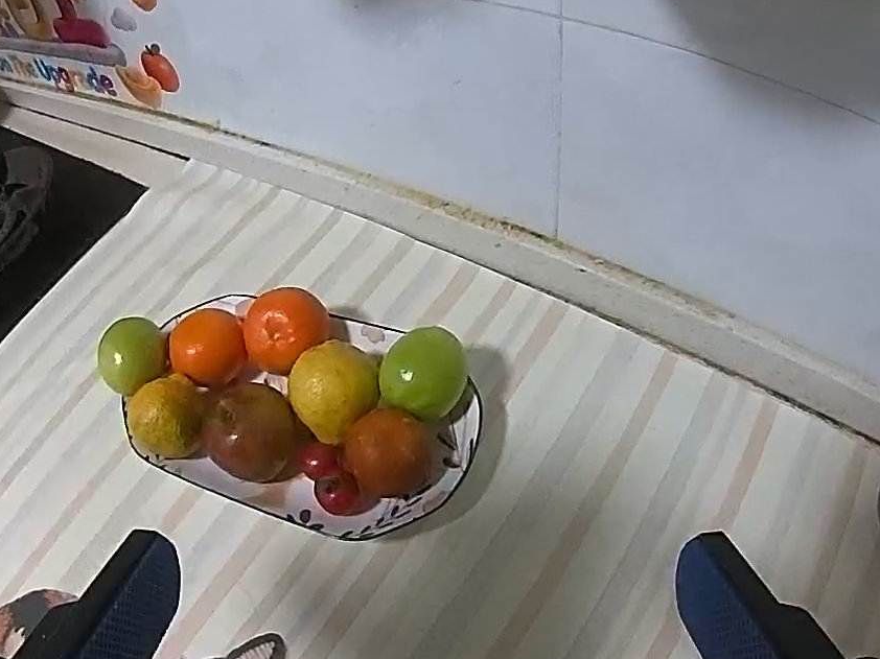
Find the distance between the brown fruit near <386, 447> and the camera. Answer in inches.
14.9 inches
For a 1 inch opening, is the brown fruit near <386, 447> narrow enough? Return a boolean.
false
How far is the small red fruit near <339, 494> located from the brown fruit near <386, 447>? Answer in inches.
1.7 inches
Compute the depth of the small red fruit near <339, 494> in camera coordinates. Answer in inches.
15.3 inches
